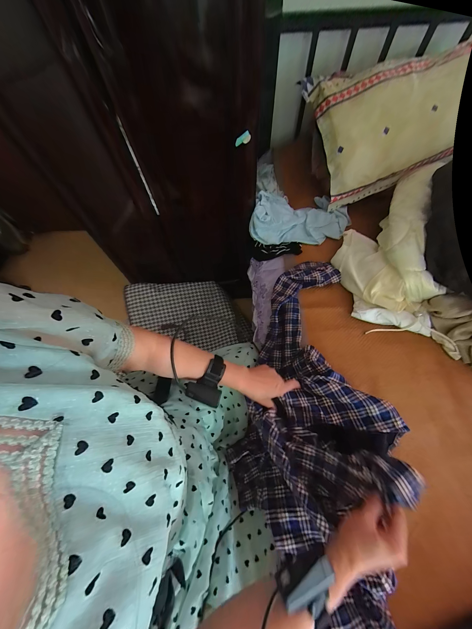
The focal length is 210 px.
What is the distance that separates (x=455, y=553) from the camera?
38.5 centimetres

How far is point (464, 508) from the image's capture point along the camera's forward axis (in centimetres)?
41.9

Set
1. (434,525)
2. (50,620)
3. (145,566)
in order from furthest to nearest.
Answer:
(434,525), (145,566), (50,620)

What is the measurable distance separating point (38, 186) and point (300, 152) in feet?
3.661

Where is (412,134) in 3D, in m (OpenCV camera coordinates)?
(0.582, -0.595, 0.690)

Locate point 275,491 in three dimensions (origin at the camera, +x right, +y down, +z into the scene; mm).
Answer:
(87, 391, 460)

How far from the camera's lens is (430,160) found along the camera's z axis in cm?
73.5

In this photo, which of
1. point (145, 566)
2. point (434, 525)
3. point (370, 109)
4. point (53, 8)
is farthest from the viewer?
point (370, 109)

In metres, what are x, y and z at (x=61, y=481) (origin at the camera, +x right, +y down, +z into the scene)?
(-0.137, 0.131, 0.163)

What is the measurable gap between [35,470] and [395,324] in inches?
29.91

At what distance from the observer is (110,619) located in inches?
6.01

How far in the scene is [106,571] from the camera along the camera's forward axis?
16.5 cm

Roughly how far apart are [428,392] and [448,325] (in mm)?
190

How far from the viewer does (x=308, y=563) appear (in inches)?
10.34

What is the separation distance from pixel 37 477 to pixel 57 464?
0.039ft

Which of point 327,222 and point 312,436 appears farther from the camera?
point 327,222

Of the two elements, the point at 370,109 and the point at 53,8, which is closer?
the point at 53,8

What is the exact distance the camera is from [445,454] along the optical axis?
46.9 centimetres

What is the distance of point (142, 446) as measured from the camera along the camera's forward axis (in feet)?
0.730

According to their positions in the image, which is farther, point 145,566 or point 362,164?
point 362,164

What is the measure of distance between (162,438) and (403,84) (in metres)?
1.191

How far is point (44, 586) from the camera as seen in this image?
0.126 meters

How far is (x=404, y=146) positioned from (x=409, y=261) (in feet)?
1.499
